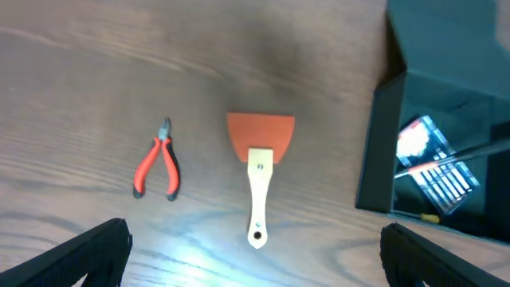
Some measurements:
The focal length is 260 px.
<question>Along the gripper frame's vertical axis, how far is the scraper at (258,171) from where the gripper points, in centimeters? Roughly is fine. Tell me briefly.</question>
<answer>Go 11 centimeters down.</answer>
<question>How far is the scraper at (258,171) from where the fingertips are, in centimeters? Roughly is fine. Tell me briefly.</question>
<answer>It measures 25 centimeters.</answer>
